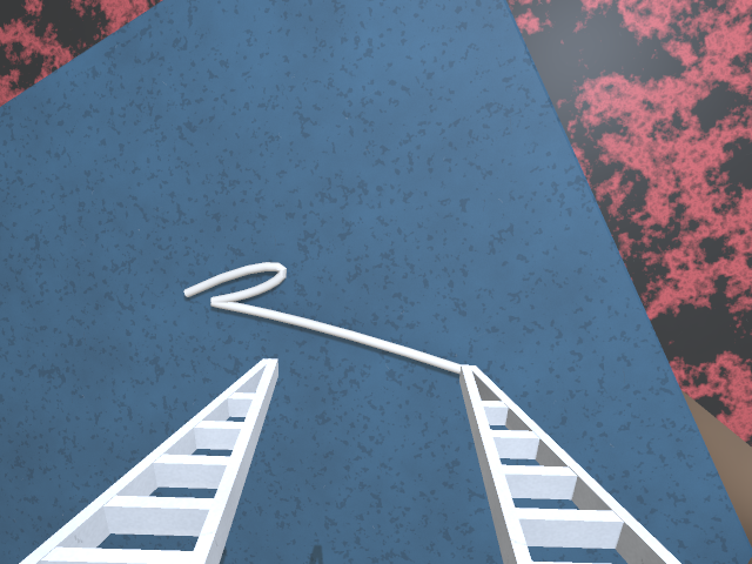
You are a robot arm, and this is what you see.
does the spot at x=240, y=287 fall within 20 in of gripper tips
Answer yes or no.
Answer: Yes
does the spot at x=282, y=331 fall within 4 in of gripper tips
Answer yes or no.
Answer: No
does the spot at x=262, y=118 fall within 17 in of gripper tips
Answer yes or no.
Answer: Yes
